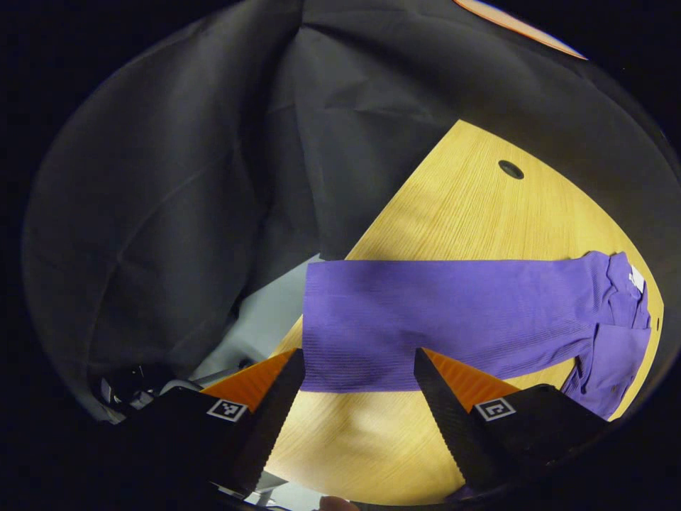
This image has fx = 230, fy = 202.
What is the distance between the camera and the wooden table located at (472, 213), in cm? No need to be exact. 25
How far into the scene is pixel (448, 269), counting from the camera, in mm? 208
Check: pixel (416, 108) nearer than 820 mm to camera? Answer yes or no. yes
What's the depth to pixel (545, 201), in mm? 273
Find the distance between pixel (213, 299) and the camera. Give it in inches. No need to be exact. 23
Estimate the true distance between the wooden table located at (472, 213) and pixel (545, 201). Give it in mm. 202
